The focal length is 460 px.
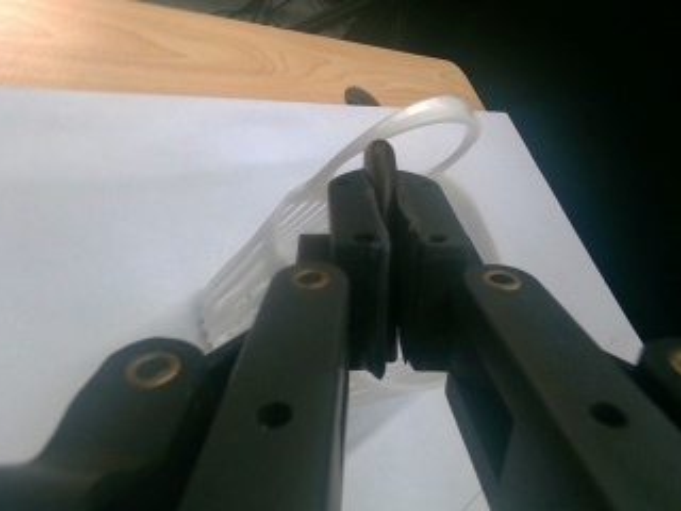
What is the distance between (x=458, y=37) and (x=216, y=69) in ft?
3.796

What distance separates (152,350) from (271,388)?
0.020 metres

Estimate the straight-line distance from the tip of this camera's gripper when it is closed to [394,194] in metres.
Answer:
0.011

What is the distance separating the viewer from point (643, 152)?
1019mm

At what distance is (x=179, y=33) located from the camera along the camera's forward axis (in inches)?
13.34

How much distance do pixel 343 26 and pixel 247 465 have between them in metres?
1.622

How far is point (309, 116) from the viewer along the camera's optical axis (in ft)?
1.154

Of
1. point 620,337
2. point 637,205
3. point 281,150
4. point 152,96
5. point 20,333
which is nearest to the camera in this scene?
point 20,333

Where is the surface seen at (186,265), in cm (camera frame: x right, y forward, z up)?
(-8.0, 24.0, -0.5)

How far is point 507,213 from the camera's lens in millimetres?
473

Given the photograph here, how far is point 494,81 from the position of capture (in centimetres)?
124.7

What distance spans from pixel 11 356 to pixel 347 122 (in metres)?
0.282

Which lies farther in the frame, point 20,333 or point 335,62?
point 335,62

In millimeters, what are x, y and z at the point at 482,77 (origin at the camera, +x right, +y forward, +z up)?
(393, 1271, 494)

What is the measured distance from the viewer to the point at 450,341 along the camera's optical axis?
0.290ft

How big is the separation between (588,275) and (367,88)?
1.081ft

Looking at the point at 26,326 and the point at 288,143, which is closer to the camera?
the point at 26,326

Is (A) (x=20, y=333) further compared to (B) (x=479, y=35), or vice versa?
(B) (x=479, y=35)

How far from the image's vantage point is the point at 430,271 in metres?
0.086

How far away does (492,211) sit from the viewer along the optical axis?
1.503 feet

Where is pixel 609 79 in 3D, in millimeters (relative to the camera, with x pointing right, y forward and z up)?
(623, 1050, 406)

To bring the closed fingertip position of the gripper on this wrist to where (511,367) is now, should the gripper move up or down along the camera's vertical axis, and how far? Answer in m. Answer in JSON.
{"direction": "down", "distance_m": 0.020}

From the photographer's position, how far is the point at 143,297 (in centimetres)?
22.0

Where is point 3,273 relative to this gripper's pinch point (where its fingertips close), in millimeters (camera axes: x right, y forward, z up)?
(-145, 82, -12)

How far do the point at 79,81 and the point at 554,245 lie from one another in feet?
1.524

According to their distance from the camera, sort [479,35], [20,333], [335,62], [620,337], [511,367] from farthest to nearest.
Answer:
[479,35] → [620,337] → [335,62] → [20,333] → [511,367]

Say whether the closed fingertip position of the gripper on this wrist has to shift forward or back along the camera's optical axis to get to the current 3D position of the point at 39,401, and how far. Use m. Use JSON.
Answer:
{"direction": "forward", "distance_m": 0.071}
